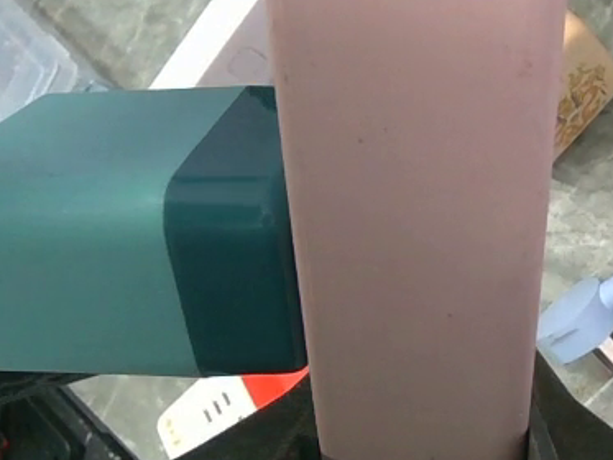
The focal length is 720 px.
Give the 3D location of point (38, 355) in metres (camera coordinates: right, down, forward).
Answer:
(-0.031, 0.015, 0.092)

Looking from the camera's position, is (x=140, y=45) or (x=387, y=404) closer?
(x=387, y=404)

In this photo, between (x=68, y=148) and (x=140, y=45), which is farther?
(x=140, y=45)

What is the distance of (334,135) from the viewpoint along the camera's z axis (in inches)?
2.73

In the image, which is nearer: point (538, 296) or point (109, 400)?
point (538, 296)

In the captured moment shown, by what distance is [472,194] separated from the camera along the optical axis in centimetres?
7.0

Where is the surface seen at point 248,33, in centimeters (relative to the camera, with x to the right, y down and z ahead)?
(-2.4, -9.0, 34.4)

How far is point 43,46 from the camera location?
52.7 centimetres

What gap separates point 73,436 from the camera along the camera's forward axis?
19.33 inches

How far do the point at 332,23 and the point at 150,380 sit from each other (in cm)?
42.2

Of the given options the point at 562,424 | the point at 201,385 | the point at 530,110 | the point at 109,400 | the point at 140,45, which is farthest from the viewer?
the point at 140,45

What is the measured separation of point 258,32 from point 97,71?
0.241 meters

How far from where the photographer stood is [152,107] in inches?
4.00

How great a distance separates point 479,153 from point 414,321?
0.021 metres

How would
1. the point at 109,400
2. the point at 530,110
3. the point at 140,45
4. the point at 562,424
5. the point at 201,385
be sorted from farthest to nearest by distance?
the point at 140,45 > the point at 109,400 > the point at 201,385 > the point at 562,424 > the point at 530,110

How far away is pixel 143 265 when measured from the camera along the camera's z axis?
82 millimetres

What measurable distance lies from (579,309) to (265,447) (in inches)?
7.83

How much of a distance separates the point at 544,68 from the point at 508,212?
0.049 feet

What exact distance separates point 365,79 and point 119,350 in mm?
45

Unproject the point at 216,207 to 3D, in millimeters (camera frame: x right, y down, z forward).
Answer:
(-9, -2, 79)

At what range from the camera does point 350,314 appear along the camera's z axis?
0.258 feet

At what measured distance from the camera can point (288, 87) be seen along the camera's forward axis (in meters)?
0.068

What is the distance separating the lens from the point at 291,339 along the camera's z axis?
8.4cm
